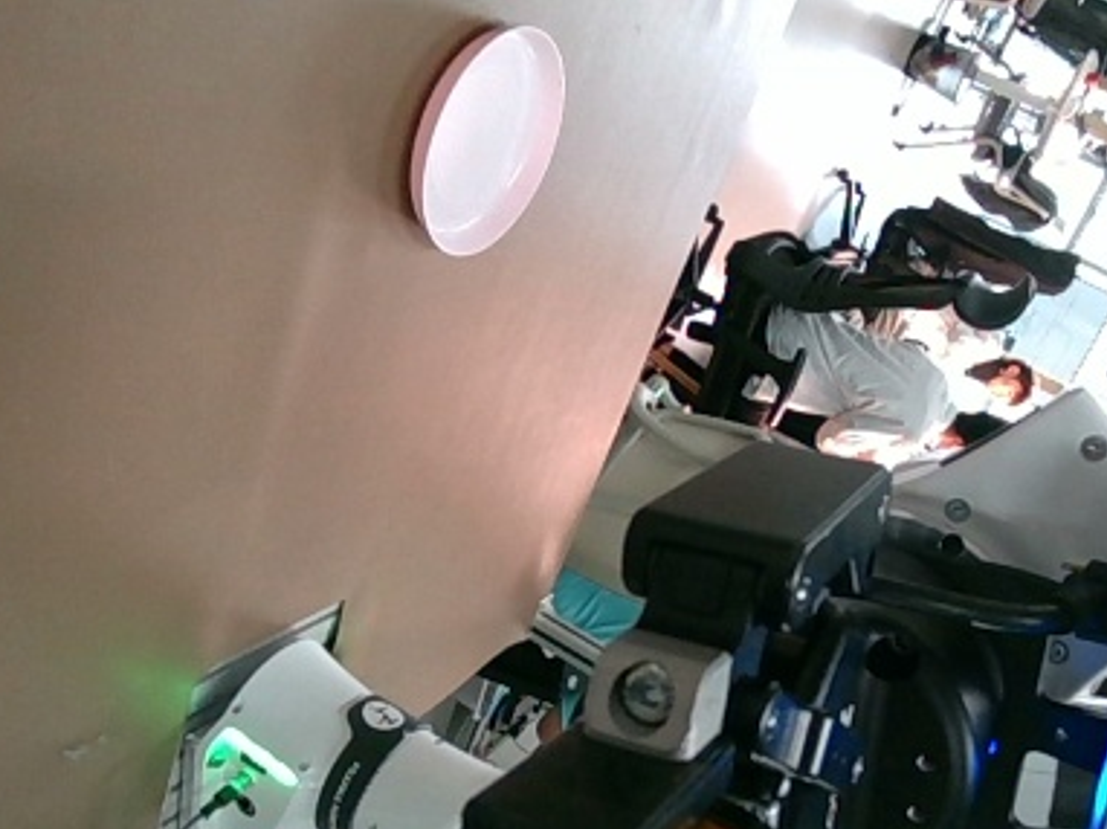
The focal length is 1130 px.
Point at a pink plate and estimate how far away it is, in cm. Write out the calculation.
Position in the image: (499, 102)
Endpoints: (443, 252), (527, 26)
Span in pixels = √((527 − 443)² + (252 − 26)²) = 241 px
Real span ≈ 19.1 cm
Depth = focal length × real span ÷ span in pixels = 1130 × 19.1 ÷ 241 = 89.6 cm
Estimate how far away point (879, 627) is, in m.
0.203
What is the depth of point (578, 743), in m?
0.150
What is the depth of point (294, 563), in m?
1.003
